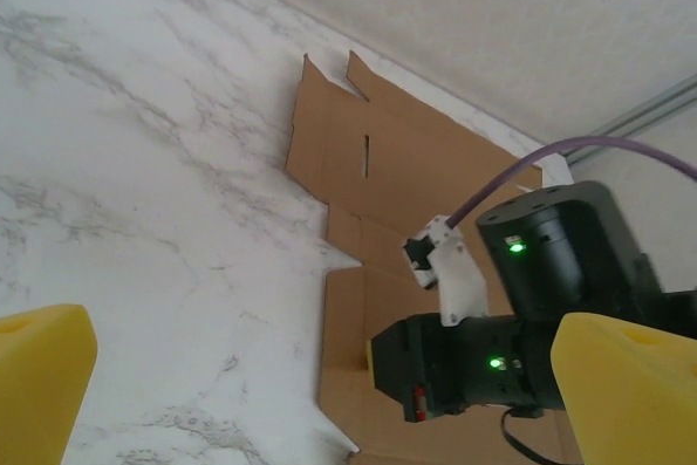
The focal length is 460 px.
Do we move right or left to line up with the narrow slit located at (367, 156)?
Right, no doubt.
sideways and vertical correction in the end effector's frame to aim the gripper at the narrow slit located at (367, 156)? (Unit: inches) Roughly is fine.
The gripper should go 2 in right and 6 in down.
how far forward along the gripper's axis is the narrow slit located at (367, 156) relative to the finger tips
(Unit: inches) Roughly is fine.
16 in ahead.
